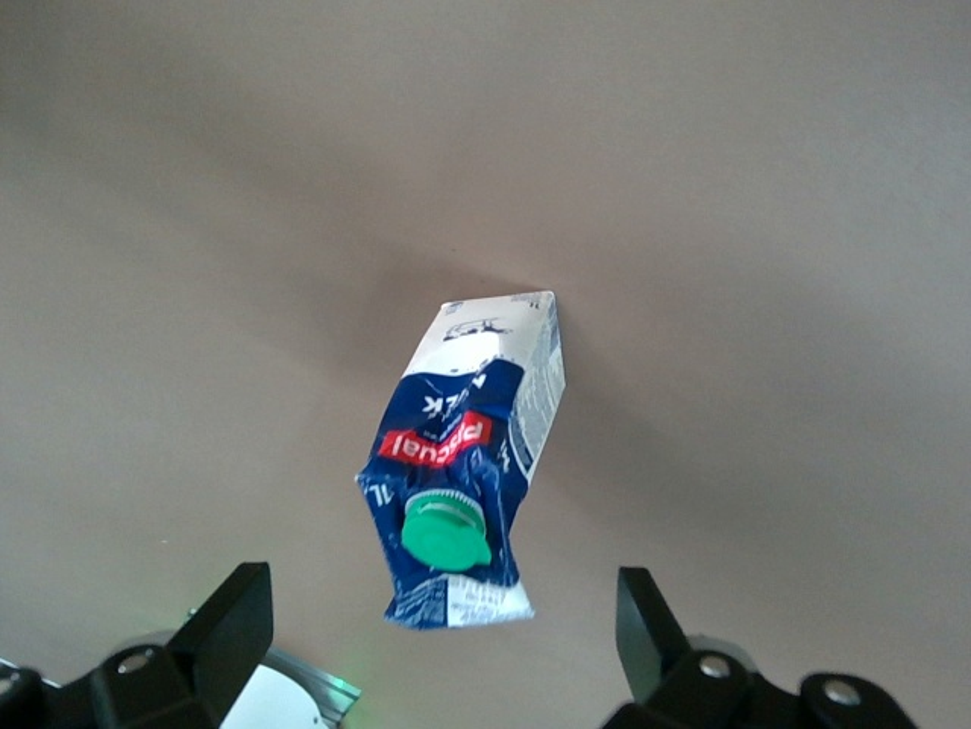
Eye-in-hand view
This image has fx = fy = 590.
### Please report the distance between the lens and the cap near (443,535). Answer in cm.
The camera is 21.3cm from the cap near (443,535).

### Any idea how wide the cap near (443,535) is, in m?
Looks like 0.031m.

